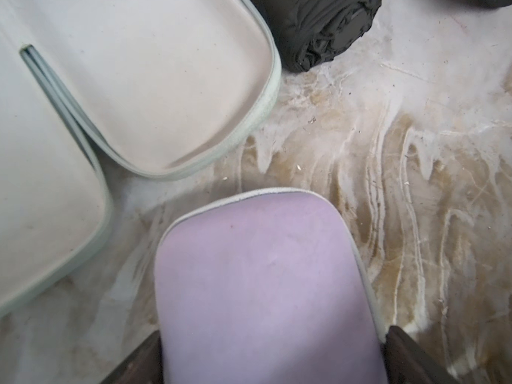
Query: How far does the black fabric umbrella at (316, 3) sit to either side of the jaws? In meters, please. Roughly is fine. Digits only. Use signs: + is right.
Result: 0.02
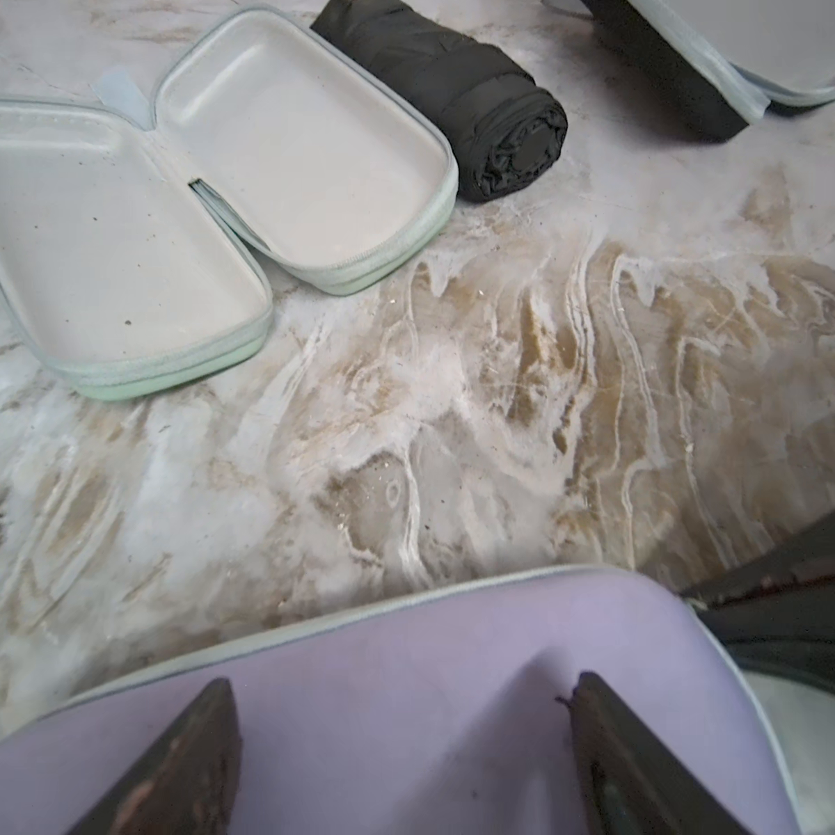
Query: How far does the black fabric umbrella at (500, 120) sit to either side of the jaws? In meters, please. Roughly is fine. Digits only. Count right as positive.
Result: 0.04
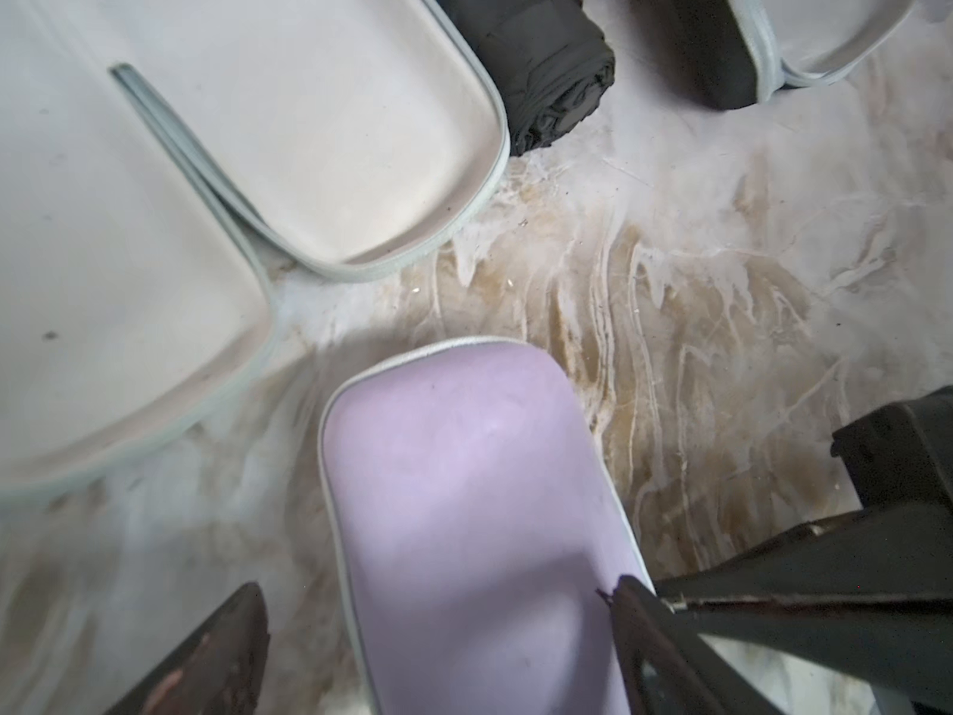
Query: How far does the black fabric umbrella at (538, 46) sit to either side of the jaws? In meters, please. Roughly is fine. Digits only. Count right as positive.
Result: 0.03
